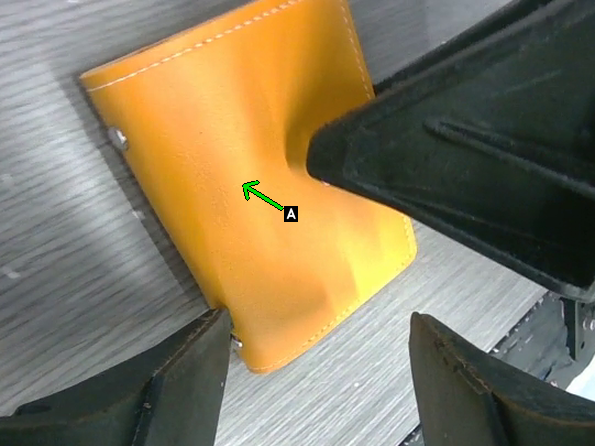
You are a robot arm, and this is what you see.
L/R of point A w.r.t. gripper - Left.
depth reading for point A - 13.3 cm.
